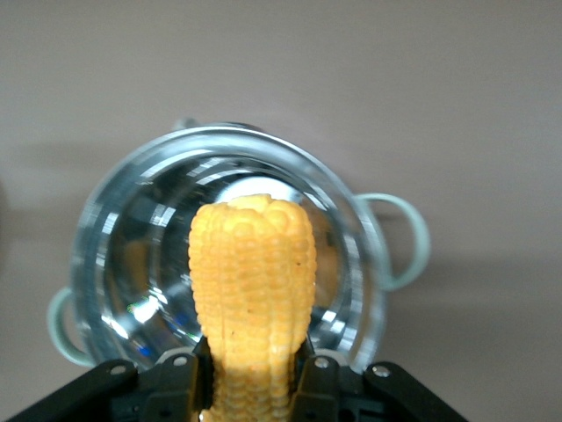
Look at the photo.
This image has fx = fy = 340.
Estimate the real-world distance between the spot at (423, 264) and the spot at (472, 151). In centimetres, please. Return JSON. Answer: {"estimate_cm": 12.6}
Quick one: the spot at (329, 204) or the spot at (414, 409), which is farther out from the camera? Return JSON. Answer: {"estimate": "spot at (329, 204)"}
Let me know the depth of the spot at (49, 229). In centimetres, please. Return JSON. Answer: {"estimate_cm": 41.1}
